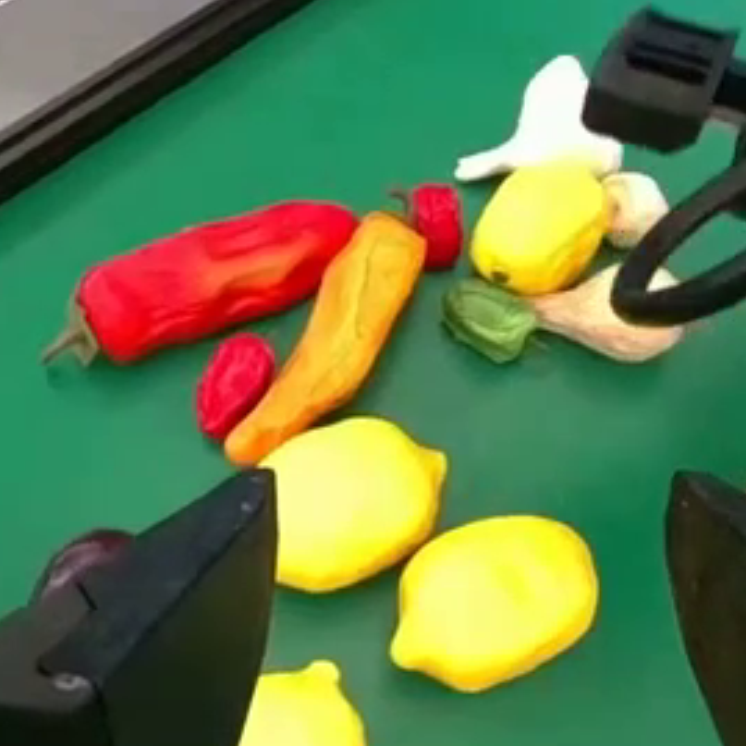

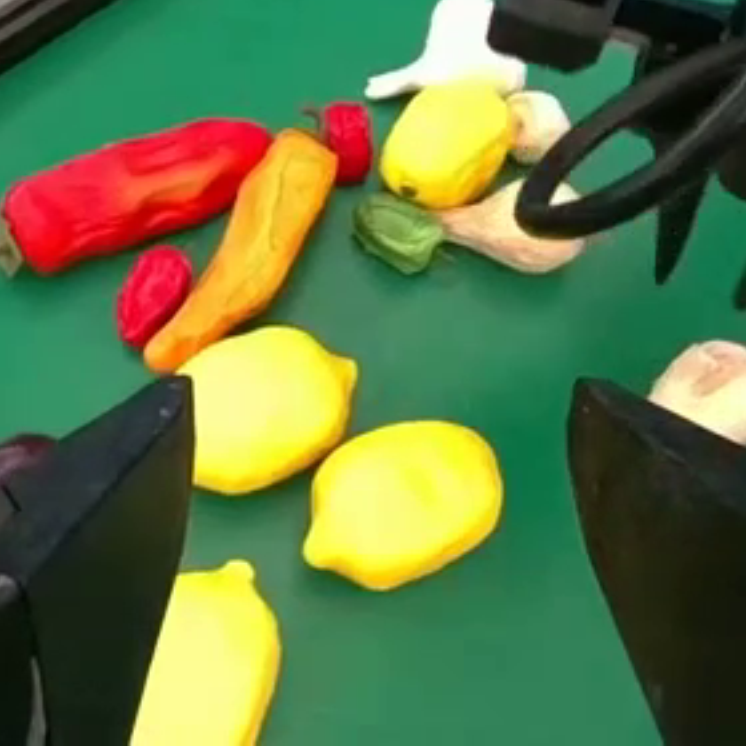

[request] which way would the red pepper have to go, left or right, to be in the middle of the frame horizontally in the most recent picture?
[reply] right
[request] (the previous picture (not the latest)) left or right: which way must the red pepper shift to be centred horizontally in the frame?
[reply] right
